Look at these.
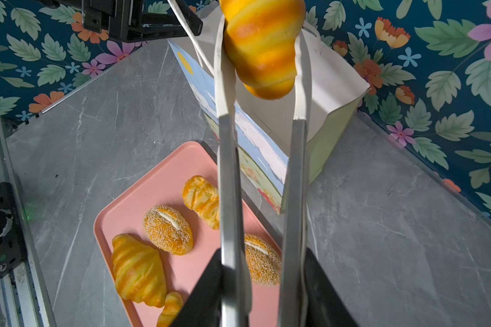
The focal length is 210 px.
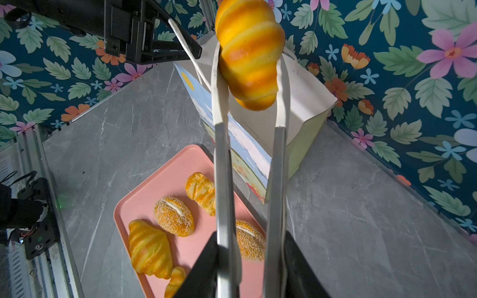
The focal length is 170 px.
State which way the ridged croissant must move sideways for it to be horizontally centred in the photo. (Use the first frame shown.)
right
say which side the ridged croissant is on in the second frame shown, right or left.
left
